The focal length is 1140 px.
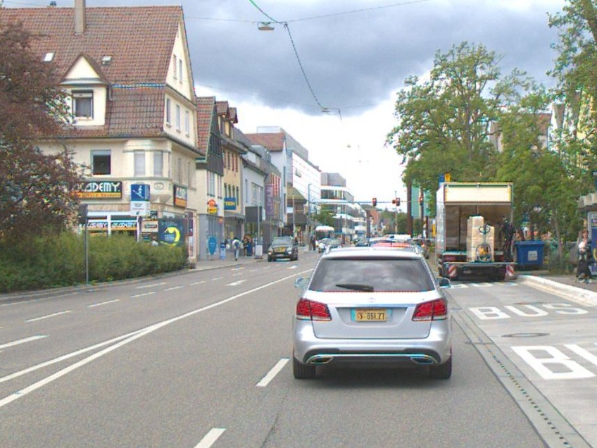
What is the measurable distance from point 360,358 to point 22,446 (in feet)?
13.6

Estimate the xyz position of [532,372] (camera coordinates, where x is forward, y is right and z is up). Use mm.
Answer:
(13348, 2787, -1680)

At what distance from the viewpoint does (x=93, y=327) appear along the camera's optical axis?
2063cm

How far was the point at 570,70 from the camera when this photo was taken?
30748mm

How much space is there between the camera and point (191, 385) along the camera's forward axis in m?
12.4

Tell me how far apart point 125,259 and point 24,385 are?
3308cm

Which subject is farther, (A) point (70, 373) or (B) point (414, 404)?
(A) point (70, 373)

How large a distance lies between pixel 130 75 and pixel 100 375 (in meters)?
56.0

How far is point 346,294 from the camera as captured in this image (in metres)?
11.9

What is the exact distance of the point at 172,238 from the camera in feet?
196

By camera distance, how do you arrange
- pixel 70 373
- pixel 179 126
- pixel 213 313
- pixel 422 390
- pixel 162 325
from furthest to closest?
pixel 179 126 > pixel 213 313 > pixel 162 325 > pixel 70 373 > pixel 422 390

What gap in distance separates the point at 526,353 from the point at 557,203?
1245 inches

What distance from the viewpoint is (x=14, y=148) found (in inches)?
1461

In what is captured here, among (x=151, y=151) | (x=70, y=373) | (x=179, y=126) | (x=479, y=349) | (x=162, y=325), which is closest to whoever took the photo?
(x=70, y=373)

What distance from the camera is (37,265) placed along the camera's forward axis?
38.4m

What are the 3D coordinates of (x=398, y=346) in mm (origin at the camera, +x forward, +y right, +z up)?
(11762, 1041, -1208)

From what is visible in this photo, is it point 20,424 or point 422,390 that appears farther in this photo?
point 422,390

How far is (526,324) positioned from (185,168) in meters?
55.1

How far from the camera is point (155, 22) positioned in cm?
7147

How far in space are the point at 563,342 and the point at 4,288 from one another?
22582mm

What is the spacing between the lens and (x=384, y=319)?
1192 cm

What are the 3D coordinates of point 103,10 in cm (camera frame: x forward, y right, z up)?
(7284, -1218, 1281)

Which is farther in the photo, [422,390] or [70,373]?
[70,373]
